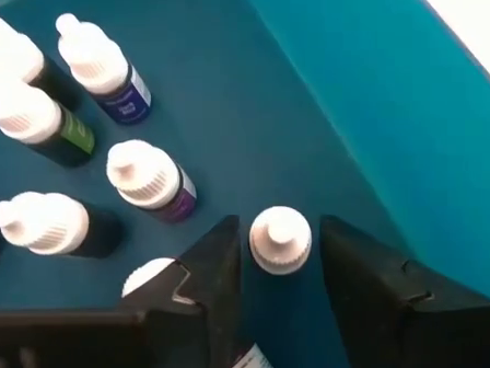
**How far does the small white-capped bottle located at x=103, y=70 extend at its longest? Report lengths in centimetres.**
4.7 cm.

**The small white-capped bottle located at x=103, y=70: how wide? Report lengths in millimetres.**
17 mm.

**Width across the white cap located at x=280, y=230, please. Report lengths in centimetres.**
1.8 cm.

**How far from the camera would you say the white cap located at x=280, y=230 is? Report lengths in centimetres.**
9.9 cm.

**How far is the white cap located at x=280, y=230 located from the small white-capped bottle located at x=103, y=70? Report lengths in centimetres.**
7.6 cm.

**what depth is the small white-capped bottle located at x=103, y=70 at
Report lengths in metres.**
0.114 m.

